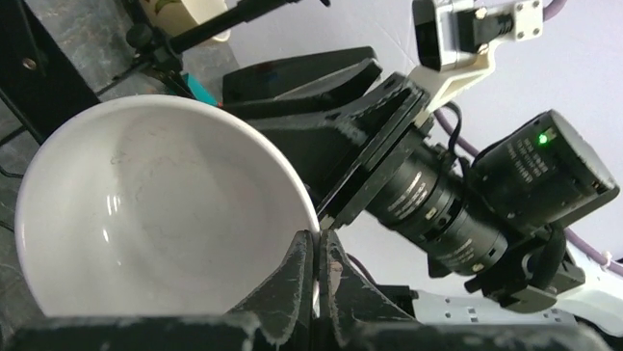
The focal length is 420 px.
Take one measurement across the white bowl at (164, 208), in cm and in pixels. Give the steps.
True span ≈ 9.8 cm
Edges: (16, 206), (310, 203)
Span in the image = √((310 - 16)² + (206 - 203)²) = 294 px
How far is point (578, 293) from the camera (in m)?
0.342
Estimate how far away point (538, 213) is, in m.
0.241
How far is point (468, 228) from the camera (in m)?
0.261
